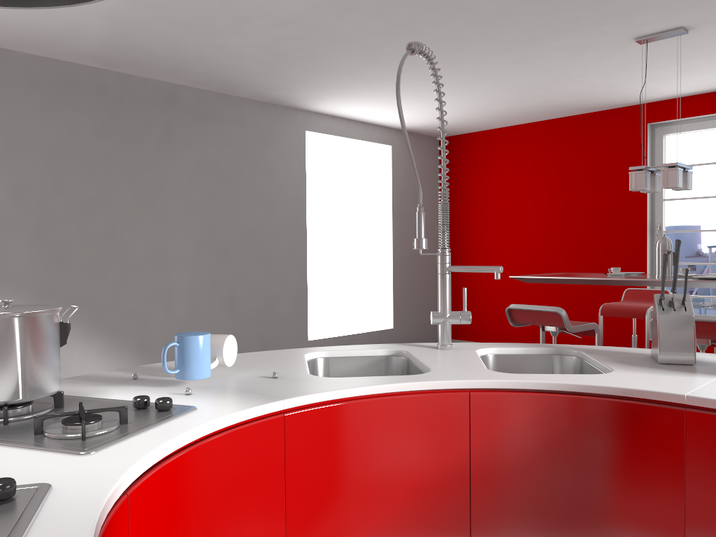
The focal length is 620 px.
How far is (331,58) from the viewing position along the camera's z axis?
14.8 ft

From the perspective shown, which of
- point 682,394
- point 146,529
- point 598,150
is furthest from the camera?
point 598,150

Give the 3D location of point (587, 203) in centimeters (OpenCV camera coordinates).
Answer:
(239, -67, 644)

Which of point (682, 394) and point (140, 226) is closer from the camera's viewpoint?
point (682, 394)

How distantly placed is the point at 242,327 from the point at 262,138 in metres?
1.77

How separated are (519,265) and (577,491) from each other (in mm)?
5774

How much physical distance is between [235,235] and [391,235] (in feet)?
7.04

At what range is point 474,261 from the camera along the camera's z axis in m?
7.43

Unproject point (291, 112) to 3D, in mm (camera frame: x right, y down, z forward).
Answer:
(-645, -1518, 6049)

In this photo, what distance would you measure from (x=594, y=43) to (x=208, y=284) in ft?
11.7

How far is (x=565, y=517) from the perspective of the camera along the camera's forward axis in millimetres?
1430

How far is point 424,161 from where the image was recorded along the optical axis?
755cm

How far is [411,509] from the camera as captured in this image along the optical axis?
1.45 metres

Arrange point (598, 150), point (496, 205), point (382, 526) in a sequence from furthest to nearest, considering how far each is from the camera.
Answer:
point (496, 205) > point (598, 150) > point (382, 526)

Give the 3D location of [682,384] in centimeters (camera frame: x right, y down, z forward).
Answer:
(73, 26, 139)

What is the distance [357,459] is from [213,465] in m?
0.38

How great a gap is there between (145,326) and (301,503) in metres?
4.00

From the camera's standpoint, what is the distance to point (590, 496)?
55.4 inches

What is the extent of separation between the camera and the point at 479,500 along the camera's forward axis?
1.47 metres

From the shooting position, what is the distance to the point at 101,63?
4.60m

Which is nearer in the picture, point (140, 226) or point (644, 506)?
point (644, 506)

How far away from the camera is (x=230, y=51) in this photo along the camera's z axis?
14.3ft
